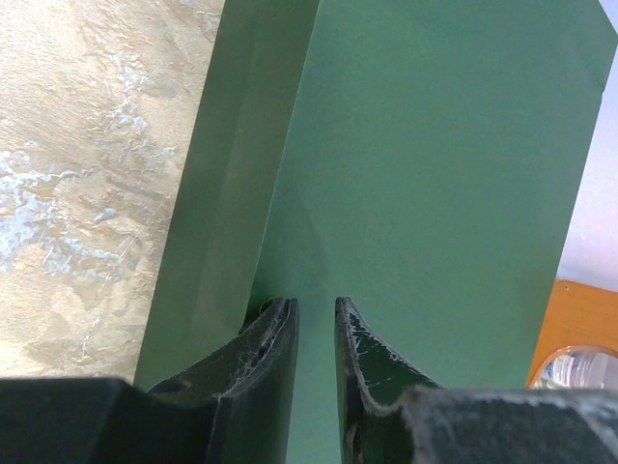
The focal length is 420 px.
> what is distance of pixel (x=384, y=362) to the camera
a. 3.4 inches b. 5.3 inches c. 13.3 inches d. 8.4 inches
a
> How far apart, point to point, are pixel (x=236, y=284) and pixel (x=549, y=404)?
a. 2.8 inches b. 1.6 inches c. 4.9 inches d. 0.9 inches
c
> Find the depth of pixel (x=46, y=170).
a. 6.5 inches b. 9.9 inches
a
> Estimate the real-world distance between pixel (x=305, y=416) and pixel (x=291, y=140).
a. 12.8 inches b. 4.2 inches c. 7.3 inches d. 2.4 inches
b
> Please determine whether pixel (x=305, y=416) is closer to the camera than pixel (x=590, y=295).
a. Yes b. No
a
